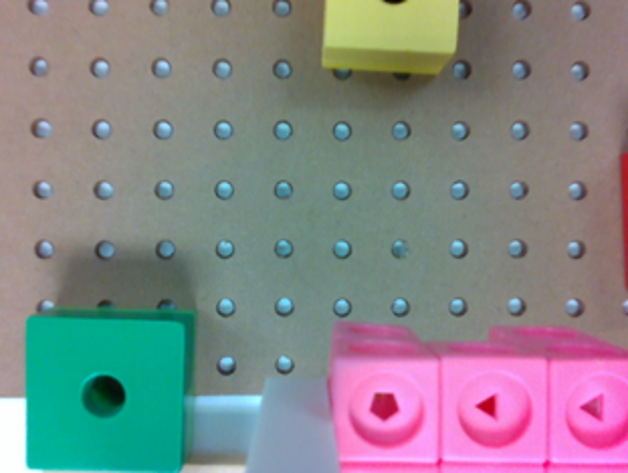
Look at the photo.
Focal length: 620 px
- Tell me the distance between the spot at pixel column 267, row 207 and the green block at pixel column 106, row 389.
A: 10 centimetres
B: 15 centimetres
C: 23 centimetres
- A: 10 centimetres
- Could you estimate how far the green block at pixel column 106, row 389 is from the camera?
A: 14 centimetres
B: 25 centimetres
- B: 25 centimetres
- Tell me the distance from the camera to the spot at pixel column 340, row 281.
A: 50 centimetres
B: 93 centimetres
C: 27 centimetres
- C: 27 centimetres
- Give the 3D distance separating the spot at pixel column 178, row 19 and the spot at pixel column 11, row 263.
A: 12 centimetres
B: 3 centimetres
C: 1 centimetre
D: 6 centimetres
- A: 12 centimetres
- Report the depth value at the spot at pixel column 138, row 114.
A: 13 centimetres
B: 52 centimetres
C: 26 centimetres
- C: 26 centimetres
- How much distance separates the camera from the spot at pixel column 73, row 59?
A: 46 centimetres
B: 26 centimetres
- B: 26 centimetres
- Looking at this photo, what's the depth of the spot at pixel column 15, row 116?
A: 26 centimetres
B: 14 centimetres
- A: 26 centimetres
